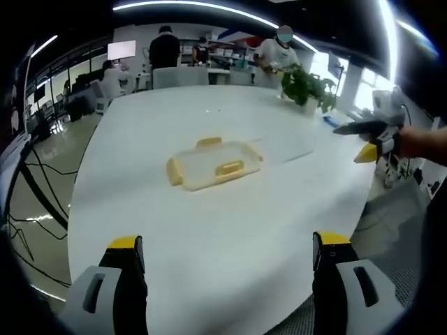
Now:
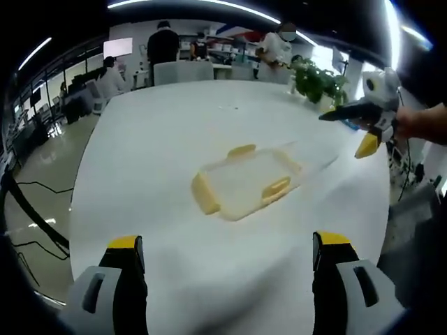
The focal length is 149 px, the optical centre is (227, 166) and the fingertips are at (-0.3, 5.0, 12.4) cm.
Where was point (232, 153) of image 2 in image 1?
[200, 143]
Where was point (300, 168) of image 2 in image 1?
[261, 158]
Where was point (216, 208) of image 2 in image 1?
[180, 181]
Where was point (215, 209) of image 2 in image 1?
[179, 182]
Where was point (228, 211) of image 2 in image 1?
[188, 184]
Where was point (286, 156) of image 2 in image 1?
[250, 148]
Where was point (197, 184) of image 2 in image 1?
[169, 165]
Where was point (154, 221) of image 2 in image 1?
[134, 198]
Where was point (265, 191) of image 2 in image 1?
[217, 170]
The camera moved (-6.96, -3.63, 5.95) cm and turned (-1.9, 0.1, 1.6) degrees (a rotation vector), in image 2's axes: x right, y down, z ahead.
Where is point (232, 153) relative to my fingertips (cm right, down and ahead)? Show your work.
Same point in image 1: (200, 143)
Lens distortion: small
Corrected for the turn = (200, 143) rotated by (1.9, -0.1, -1.6) degrees = (199, 139)
Shift in x = 199 - 232 = -33 px
Pixels from centre = 199 - 227 = -28 px
Depth = (focal length × move right - pixels from centre × move ahead) / shift = (149 × (-6.96) - (-28) × 5.95) / (-33) = (-1037.04 - (-166.6)) / (-33) = -870.44 / (-33) = 26.4 cm
Right of the camera ≈ 0.8 cm
Down from the camera ≈ -2.5 cm
Offset = (right, down, depth) - fingertips = (0.8, -2.5, 26.4) - (-0.3, 5.0, 12.4) = (1.1, -7.5, 14.0) cm
If I closed now, would that point be between the fingertips? no
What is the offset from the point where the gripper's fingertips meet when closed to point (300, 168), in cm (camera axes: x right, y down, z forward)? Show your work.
Same point in image 1: (261, 158)
Lens distortion: too large to triangulate
Depth by eye ≈ 27.8 cm
Right of the camera ≈ 14.9 cm
Down from the camera ≈ 0.3 cm
Offset = (right, down, depth) - fingertips = (14.9, 0.3, 27.8) - (-0.3, 5.0, 12.4) = (15.2, -4.7, 15.4) cm
If I closed now, would that point be between the fingertips? no
